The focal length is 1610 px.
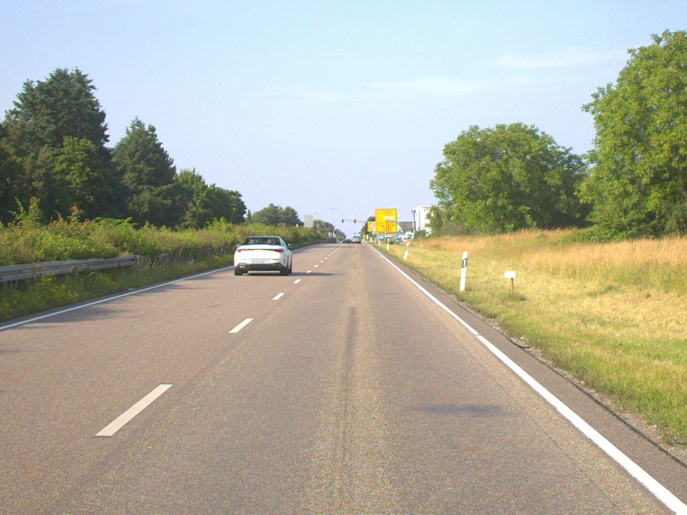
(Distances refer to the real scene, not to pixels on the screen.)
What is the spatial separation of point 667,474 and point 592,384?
6768mm

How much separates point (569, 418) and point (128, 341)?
990 centimetres

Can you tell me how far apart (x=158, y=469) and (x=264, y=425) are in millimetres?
2488

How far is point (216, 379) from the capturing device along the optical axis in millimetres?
16607

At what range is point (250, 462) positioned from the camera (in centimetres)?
1063

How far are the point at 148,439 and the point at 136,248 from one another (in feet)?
122

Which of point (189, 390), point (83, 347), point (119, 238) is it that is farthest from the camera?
point (119, 238)

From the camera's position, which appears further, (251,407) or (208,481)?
(251,407)

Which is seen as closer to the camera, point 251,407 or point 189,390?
point 251,407

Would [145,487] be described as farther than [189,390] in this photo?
No

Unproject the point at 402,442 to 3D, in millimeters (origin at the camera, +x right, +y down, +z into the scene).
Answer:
(437, 1350, 11850)

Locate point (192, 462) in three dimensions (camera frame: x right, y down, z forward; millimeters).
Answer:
(-1004, 1353, 10756)

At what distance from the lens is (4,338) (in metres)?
22.9

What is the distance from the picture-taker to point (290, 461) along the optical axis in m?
10.8

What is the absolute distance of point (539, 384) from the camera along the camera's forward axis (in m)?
16.4

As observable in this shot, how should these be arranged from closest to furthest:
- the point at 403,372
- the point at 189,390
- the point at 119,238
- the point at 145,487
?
the point at 145,487 → the point at 189,390 → the point at 403,372 → the point at 119,238

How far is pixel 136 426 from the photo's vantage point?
1259cm

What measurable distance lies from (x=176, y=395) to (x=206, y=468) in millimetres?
4379

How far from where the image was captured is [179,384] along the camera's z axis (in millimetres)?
15960

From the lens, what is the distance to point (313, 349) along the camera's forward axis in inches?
815

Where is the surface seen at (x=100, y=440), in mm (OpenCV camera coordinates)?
(-1765, 1321, 11757)

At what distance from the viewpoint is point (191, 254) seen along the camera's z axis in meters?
59.3

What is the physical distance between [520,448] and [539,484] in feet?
5.60
